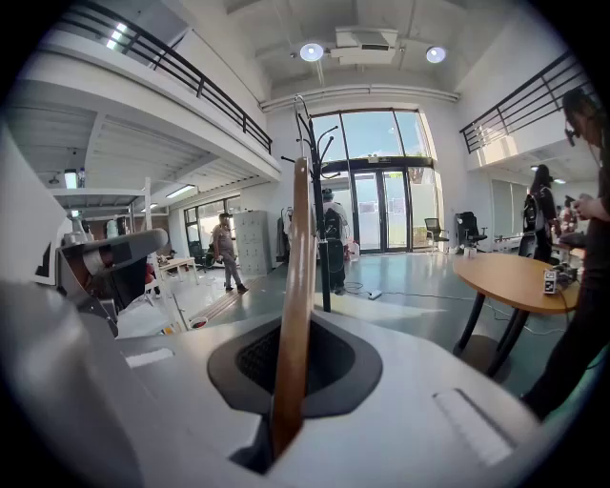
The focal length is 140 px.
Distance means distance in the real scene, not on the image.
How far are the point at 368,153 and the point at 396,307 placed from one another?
12.550 feet

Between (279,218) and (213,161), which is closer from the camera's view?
(213,161)

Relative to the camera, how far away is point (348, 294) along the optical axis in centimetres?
205.2

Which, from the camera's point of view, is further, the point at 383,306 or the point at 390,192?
the point at 390,192

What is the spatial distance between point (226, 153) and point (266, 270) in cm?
286.5

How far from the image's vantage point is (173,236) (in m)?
4.929

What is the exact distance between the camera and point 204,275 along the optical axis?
404.1 centimetres

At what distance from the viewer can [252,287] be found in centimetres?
271.6

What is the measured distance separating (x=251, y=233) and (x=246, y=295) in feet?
6.035

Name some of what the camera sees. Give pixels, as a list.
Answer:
- hanger (294,287)
- rack (319,219)

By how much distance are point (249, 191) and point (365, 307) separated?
413.1cm

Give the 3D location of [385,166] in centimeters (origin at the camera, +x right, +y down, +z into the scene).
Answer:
(224.4, -203.1, 341.6)

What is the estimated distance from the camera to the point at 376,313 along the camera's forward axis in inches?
59.42

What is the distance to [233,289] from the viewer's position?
2.819 meters

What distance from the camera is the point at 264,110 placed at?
3.401m

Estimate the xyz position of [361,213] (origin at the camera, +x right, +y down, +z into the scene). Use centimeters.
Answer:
(159.0, -71.7, 379.1)

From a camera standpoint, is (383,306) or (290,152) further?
(290,152)

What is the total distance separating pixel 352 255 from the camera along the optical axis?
3.559m
